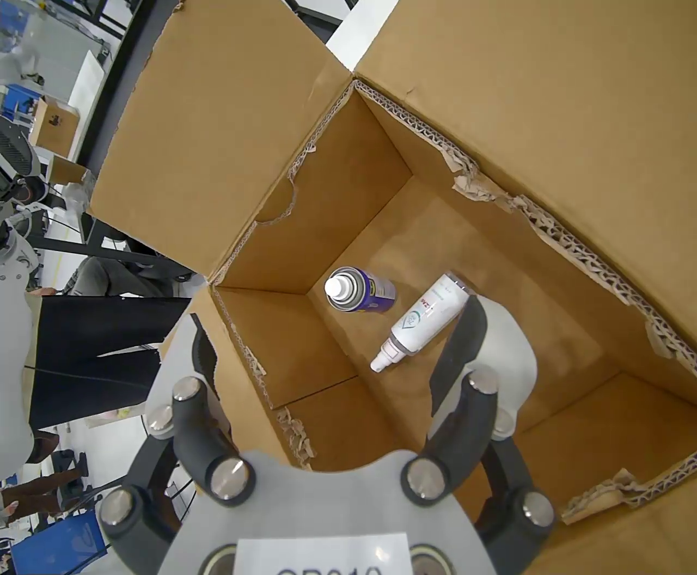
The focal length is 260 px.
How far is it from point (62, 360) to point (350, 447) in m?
0.66

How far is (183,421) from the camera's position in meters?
0.07

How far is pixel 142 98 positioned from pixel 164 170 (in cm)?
5.3

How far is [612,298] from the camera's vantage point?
0.12m

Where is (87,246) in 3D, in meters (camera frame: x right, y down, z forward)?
(-0.553, -0.087, 0.544)

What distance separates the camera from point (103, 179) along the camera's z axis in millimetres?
210

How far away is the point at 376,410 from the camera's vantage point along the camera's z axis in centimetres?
31.3

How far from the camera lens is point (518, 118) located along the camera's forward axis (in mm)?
131

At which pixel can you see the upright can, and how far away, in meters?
(359, 291), 0.259 meters

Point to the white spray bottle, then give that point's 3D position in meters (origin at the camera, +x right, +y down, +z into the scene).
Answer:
(421, 318), at (0.080, 0.034, 0.270)

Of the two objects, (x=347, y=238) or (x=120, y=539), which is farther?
(x=347, y=238)

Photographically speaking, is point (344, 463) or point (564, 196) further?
point (344, 463)

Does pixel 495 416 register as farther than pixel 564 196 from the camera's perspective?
No

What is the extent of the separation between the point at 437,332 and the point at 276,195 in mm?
211

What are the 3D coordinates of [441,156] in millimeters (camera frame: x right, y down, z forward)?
(63, -83, 166)

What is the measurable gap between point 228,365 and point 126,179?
18.2 cm

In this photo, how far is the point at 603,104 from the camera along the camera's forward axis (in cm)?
10.9

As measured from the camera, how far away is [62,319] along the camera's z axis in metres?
0.54

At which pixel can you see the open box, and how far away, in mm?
(337,178), 267 mm

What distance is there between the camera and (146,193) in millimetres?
220
